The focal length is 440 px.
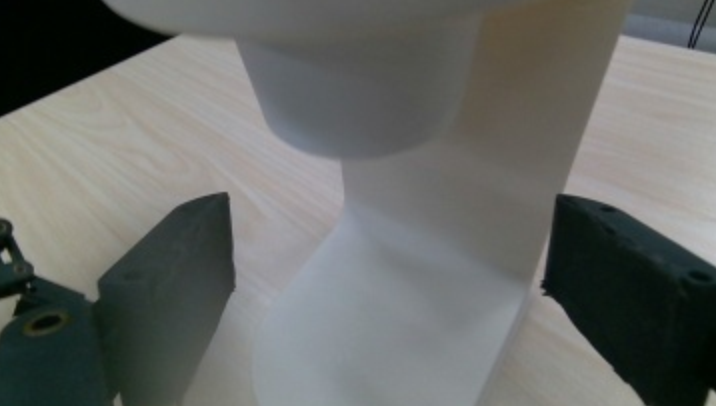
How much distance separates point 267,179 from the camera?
0.30 metres

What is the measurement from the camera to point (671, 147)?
0.29m

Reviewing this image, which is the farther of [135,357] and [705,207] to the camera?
[705,207]

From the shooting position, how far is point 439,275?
0.705 ft

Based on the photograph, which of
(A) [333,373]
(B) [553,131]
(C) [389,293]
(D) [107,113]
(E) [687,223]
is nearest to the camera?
(B) [553,131]

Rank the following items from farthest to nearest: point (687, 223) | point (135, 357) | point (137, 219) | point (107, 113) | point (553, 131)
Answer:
point (107, 113) → point (137, 219) → point (687, 223) → point (553, 131) → point (135, 357)

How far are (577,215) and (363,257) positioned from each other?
0.15 metres

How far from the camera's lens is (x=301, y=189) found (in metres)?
0.28

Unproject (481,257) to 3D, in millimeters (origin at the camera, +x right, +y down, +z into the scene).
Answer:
(58, 25, 206)

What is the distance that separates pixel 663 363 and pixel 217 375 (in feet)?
0.59

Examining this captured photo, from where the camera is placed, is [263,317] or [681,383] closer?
[681,383]

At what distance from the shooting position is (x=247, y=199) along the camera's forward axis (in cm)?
28.4

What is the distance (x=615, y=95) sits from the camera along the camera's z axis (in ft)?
1.12

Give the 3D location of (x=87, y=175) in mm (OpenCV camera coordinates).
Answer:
(-201, -21, 318)

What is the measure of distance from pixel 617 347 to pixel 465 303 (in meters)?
0.13

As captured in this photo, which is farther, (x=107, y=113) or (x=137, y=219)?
(x=107, y=113)

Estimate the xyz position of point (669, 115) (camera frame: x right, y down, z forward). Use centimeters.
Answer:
(22.6, -6.4, 31.6)

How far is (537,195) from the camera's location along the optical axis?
0.17m

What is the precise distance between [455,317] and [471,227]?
0.04 meters

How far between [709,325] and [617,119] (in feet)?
0.97

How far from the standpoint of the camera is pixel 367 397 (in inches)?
7.08

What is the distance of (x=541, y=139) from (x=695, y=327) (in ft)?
0.31

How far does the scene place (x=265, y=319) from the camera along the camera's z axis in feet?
0.69
